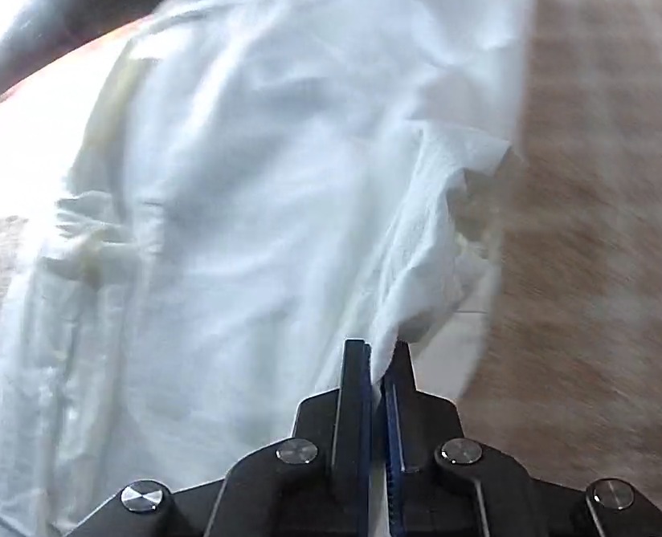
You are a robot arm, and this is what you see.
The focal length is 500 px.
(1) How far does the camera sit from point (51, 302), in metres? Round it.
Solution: 0.26 metres
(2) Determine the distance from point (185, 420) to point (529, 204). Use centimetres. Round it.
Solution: 17 centimetres
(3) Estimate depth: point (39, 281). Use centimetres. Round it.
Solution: 26 centimetres
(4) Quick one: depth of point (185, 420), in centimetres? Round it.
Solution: 21 centimetres
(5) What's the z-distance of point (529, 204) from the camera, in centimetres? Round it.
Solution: 19 centimetres
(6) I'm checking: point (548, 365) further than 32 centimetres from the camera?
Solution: nope
